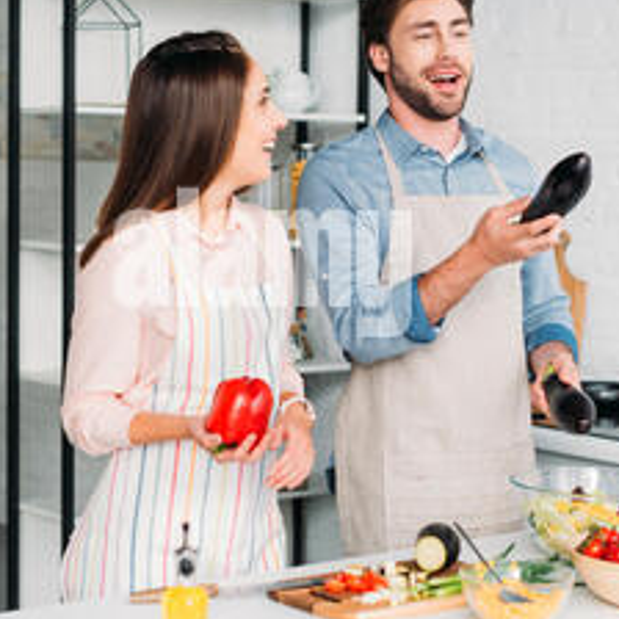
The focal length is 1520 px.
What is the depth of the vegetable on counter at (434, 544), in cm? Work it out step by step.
Edge pixels: (436, 522), (436, 573)
Actual size ≈ 7.8 cm
Size in pixels = 573 − 522 = 51 px
Distance from the camera = focal length × actual size ÷ size in pixels = 1520 × 7.8 ÷ 51 = 232.5 cm
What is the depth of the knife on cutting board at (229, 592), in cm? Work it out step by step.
Edge pixels: (129, 598), (321, 582)
Actual size ≈ 29.2 cm
Size in pixels = √((321 − 129)² + (598 − 582)²) = 193 px
Distance from the camera = focal length × actual size ÷ size in pixels = 1520 × 29.2 ÷ 193 = 230.0 cm
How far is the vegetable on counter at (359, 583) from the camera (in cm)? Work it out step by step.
Edge pixels: (322, 586), (387, 580)
Actual size ≈ 9.6 cm
Size in pixels = √((387 − 322)² + (586 − 580)²) = 65 px
Distance from the camera = focal length × actual size ÷ size in pixels = 1520 × 9.6 ÷ 65 = 224.5 cm
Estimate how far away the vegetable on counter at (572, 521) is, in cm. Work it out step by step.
Edge pixels: (529, 522), (615, 522)
Actual size ≈ 13.3 cm
Size in pixels = 615 − 529 = 86 px
Distance from the camera = focal length × actual size ÷ size in pixels = 1520 × 13.3 ÷ 86 = 235.1 cm
